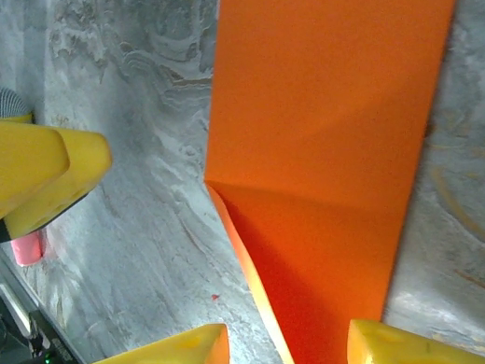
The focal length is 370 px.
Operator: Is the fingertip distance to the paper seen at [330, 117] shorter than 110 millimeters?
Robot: yes
